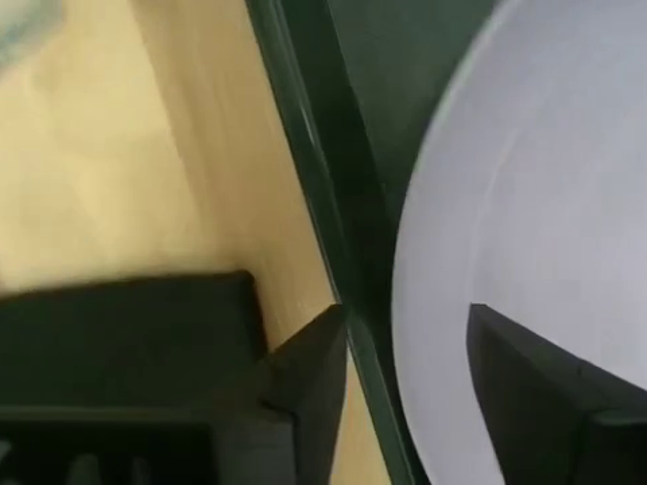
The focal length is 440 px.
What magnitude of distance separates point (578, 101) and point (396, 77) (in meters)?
0.055

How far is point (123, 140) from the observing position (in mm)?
164

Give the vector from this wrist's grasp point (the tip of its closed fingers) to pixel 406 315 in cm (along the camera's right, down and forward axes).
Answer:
(0.4, 0.3, 2.1)

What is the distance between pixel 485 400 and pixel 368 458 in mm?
94

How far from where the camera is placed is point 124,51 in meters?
0.158

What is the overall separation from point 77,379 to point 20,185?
0.254 feet

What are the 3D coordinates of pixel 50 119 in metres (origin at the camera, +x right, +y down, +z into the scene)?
(-0.098, -0.045, 0.168)

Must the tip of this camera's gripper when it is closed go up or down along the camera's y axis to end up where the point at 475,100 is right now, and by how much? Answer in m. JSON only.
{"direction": "up", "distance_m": 0.057}

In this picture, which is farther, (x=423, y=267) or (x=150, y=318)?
(x=150, y=318)

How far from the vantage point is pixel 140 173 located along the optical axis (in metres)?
0.165

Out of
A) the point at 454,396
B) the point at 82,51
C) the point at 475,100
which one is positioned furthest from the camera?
the point at 82,51

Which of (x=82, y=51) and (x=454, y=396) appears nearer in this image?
(x=454, y=396)

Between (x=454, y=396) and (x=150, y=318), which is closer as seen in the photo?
(x=454, y=396)

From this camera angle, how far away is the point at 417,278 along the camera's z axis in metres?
0.126

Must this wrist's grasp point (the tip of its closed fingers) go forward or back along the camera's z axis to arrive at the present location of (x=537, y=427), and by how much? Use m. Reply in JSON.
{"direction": "back", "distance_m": 0.040}

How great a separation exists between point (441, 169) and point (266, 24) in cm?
6.9

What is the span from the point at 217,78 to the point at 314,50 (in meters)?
0.039

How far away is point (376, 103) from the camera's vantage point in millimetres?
142

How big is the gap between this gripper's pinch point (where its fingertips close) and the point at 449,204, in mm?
37

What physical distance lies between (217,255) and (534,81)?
11.9cm

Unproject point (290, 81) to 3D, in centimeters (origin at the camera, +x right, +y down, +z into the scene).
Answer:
(-1.0, -4.9, 13.5)

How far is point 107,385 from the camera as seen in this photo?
0.178 m

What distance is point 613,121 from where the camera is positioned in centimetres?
12.1

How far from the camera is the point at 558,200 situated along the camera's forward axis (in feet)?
0.423

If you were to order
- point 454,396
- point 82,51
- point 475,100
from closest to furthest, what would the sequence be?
point 475,100
point 454,396
point 82,51

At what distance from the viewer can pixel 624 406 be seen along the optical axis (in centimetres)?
5.5

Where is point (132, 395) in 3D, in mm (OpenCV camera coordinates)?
(-74, 60, 177)
